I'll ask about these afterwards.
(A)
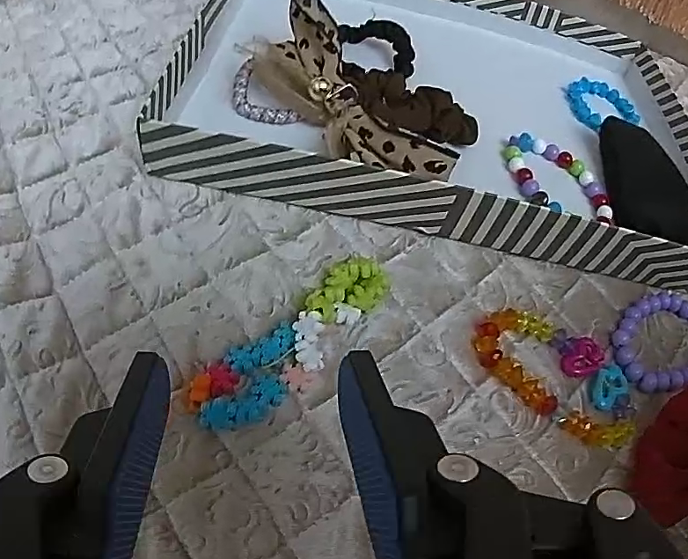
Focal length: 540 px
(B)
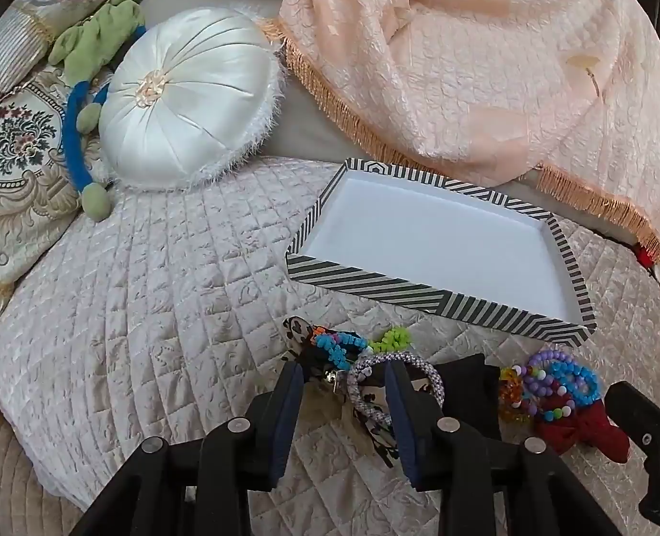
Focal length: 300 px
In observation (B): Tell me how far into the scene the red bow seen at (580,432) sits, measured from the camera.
5.7 inches
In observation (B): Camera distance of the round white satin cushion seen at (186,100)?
14.3 inches
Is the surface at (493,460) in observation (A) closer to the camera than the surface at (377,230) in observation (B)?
Yes
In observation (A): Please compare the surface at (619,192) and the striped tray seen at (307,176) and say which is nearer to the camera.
The striped tray seen at (307,176)
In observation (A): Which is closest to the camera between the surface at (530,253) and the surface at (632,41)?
The surface at (530,253)
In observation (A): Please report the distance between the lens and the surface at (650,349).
9.6 inches
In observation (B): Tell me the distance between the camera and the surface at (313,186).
17.3 inches
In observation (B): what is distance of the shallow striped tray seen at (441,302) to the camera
9.7 inches
